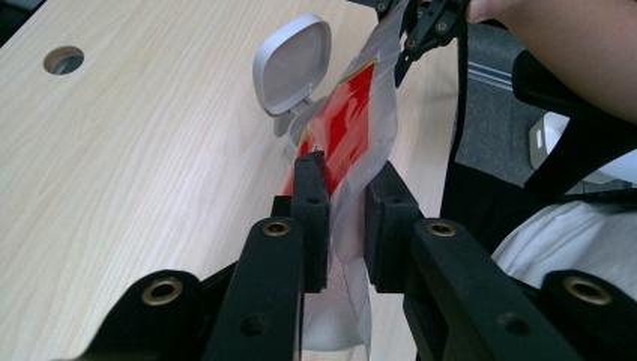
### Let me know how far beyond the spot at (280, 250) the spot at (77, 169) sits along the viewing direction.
294 mm

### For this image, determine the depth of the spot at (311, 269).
88 mm

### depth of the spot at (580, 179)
482 mm

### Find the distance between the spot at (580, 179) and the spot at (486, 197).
156 mm

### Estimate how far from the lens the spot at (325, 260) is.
89 mm

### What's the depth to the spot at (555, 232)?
390 mm

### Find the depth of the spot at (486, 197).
463 mm

